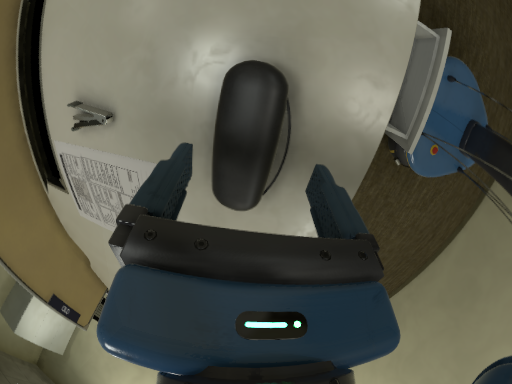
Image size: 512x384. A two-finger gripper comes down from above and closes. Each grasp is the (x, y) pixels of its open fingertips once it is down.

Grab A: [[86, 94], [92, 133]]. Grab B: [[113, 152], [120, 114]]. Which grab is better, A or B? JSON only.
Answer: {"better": "A", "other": "misses"}

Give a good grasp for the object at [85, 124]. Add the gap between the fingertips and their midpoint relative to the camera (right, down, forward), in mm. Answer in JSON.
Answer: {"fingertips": [[91, 99], [92, 132]], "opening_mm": 53, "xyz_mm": [-239, -110, 203]}

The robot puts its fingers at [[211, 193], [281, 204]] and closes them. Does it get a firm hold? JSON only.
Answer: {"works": false, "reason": "off_balance"}

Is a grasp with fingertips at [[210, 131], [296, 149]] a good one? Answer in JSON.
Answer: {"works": true}

